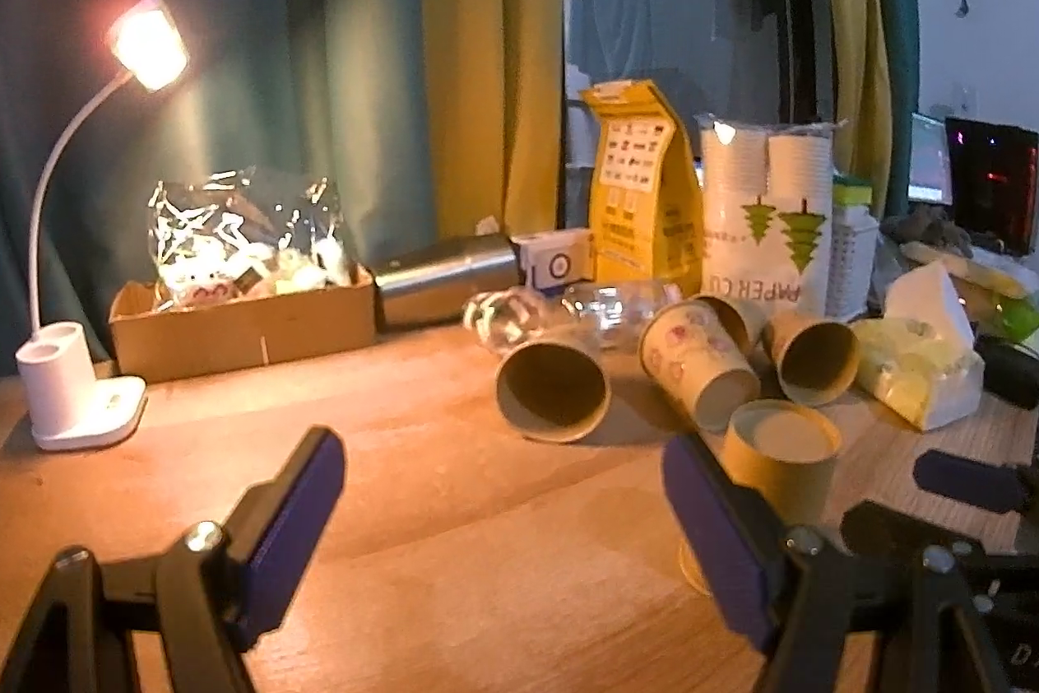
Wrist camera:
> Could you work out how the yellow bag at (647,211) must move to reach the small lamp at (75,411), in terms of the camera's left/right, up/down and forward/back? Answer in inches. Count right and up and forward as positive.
(-19.3, -7.4, -9.6)
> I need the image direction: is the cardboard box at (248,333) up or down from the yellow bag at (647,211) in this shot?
down
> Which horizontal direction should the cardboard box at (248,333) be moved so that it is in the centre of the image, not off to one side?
right
